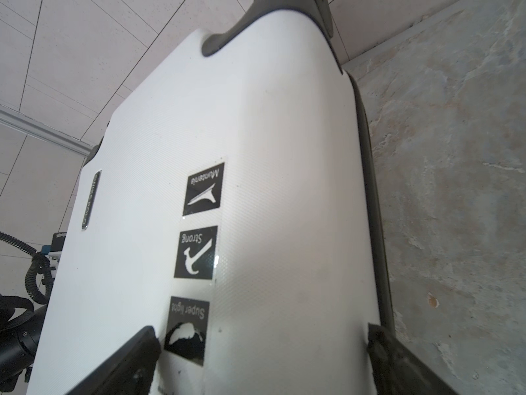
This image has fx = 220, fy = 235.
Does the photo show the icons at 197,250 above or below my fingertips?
Above.
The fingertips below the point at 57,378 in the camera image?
No.
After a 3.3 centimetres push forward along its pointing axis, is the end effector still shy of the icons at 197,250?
No.
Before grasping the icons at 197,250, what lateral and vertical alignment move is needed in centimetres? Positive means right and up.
[-2.5, 2.9]
